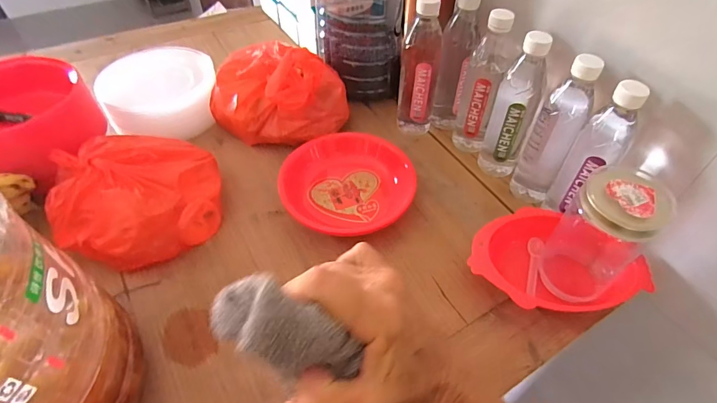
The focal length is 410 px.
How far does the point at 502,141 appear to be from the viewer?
583 millimetres

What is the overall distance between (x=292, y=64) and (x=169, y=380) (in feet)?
1.483

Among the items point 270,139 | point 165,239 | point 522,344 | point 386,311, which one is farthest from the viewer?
point 270,139

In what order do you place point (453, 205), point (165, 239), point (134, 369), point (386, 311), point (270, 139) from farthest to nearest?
1. point (270, 139)
2. point (453, 205)
3. point (165, 239)
4. point (134, 369)
5. point (386, 311)

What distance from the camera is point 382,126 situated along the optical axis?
0.723m

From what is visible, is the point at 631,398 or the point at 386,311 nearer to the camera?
the point at 386,311

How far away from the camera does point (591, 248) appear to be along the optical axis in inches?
17.92

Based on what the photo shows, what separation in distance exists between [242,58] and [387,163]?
299mm

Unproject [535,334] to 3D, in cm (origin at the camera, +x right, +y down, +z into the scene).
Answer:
(21.5, 16.1, 47.9)

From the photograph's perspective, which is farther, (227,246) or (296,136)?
(296,136)

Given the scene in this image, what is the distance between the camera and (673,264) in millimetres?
491

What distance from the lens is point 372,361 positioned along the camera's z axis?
0.216 meters

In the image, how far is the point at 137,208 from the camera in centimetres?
51.3

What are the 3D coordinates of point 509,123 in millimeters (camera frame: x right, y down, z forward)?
(214, -109, 560)

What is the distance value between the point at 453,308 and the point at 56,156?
0.543m

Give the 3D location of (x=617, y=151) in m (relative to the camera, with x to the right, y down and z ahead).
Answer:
(0.305, -0.058, 0.459)

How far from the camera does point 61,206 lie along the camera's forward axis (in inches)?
20.30

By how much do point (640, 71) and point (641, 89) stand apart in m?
0.044

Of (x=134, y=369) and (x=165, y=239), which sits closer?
(x=134, y=369)

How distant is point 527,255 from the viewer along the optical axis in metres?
0.538

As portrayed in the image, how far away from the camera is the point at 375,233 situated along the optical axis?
568mm

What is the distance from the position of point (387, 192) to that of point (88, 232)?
382 mm

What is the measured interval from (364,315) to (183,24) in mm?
977
